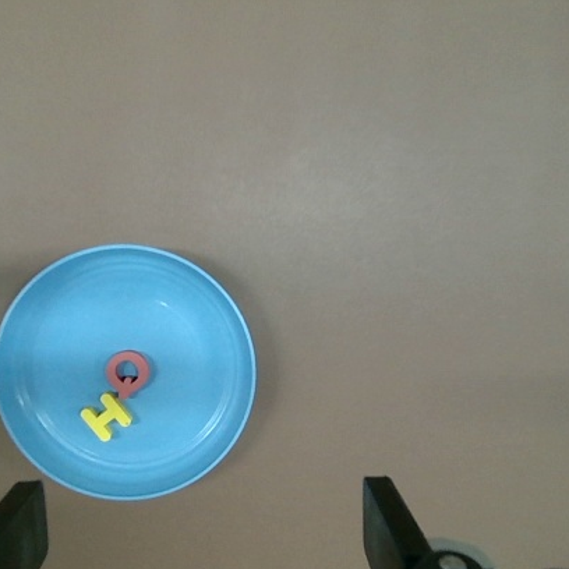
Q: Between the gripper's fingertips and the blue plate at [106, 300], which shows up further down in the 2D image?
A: the gripper's fingertips
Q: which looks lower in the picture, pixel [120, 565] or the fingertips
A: pixel [120, 565]
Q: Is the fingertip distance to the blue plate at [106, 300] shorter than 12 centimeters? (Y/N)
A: N
